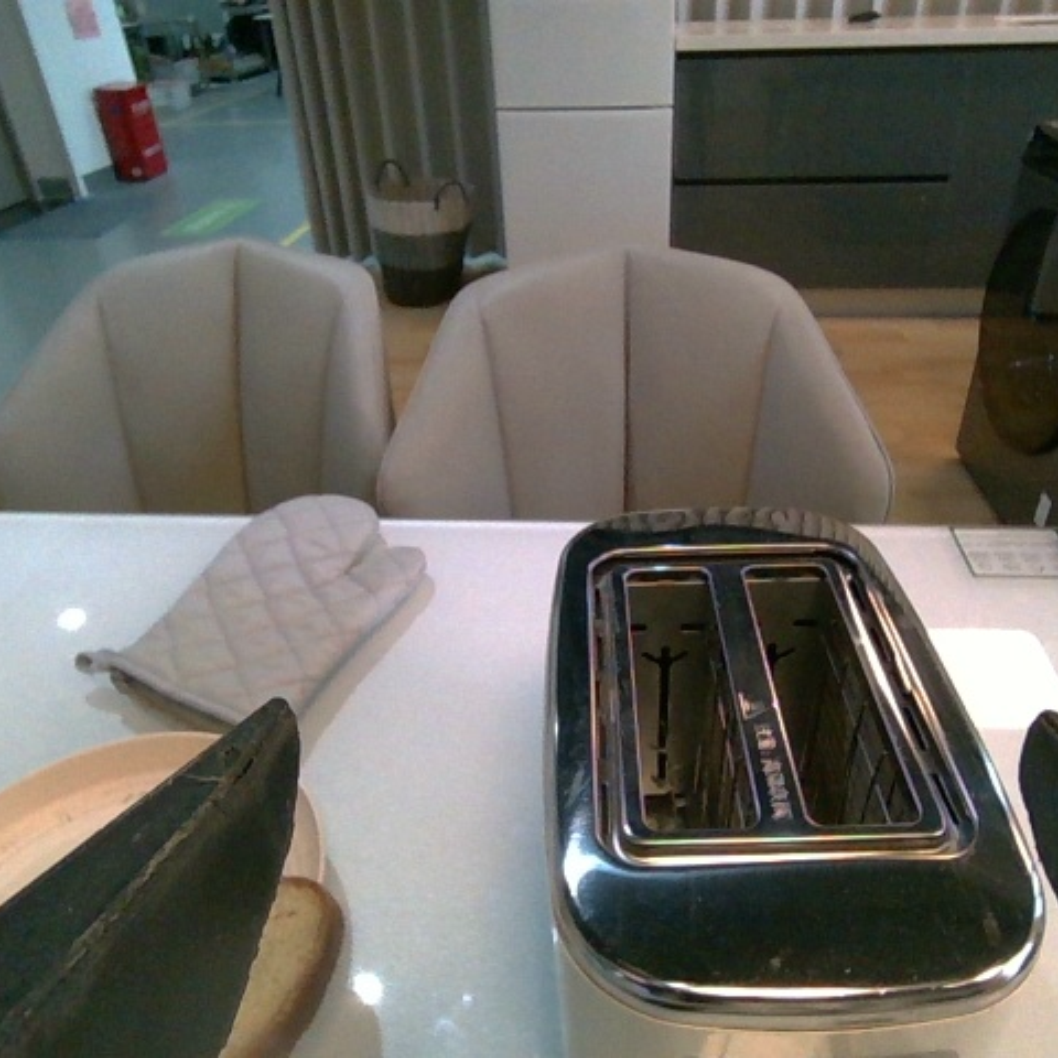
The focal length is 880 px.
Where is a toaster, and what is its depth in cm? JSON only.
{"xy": [790, 860], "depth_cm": 26.8}
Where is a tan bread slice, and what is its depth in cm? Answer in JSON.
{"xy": [300, 946], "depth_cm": 38.9}
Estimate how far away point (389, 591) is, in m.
0.665
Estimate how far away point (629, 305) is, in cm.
90.8
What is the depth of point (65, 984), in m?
0.061
